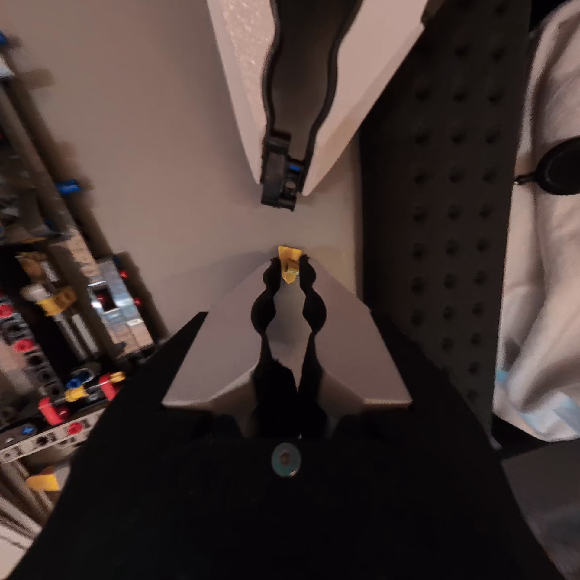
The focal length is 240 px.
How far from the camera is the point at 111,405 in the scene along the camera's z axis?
0.207 feet

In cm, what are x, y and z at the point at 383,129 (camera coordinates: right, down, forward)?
(5.3, -9.1, 13.8)

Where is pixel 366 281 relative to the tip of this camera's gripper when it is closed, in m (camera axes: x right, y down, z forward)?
(0.052, 0.009, 0.011)

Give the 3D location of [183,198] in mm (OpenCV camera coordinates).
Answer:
(-60, -52, 138)

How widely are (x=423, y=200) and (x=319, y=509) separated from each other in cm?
15.5

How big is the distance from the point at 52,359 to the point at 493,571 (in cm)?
15.8

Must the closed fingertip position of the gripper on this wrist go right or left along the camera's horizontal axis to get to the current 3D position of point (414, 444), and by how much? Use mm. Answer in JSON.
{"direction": "right", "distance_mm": 28}

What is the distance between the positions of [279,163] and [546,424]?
0.333 m

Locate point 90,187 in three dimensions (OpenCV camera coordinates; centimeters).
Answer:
(-10.5, -5.4, 12.8)

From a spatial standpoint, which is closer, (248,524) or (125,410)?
(248,524)

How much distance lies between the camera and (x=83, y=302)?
0.129 meters

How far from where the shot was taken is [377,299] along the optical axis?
0.159 metres

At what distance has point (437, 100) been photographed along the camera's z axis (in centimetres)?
13.5

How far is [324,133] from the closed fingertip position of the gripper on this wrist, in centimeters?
7.7

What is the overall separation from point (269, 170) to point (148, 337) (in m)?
0.111

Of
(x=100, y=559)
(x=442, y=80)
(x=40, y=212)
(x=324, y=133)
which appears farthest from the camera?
(x=442, y=80)

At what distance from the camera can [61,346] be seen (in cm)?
11.9

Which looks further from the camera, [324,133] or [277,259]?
[277,259]

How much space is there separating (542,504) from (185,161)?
0.484 metres

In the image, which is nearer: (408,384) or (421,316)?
(408,384)

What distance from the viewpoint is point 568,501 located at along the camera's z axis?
28.2cm

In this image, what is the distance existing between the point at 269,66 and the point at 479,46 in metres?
0.135

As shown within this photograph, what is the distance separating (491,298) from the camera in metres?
0.166

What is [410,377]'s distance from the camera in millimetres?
71

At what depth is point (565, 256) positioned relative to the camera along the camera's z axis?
0.155m

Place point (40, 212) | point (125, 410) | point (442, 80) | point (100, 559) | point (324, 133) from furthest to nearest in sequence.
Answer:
point (442, 80) > point (40, 212) > point (324, 133) > point (125, 410) > point (100, 559)

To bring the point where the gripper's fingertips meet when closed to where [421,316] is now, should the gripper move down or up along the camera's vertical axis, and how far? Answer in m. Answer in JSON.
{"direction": "down", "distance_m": 0.032}
